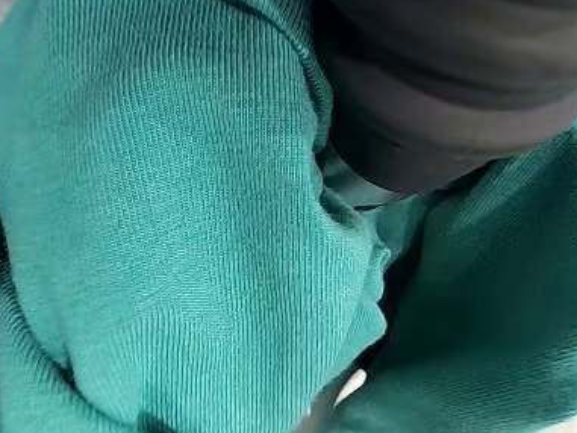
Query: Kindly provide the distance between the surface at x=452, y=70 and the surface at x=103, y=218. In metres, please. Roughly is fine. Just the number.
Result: 0.06
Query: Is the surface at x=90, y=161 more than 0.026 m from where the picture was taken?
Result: Yes
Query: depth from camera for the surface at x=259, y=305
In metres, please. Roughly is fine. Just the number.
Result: 0.07
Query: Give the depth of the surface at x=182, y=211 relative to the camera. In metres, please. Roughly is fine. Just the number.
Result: 0.07
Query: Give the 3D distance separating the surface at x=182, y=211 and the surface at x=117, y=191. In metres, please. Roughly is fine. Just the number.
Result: 0.01
